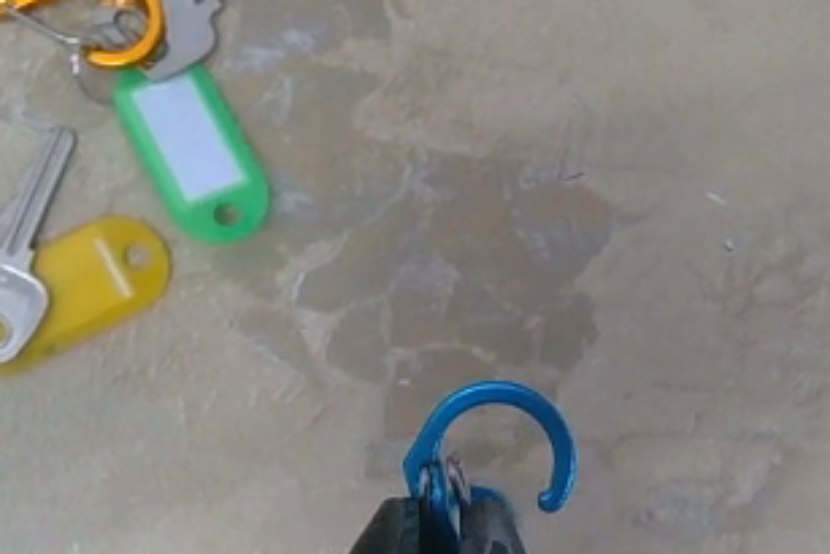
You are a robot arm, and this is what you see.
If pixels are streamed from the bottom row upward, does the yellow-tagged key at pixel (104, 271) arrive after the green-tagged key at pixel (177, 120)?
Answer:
no
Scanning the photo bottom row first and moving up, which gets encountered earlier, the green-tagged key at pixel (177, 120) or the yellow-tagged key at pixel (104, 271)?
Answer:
the yellow-tagged key
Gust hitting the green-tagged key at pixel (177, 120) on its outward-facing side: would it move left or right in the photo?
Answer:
right
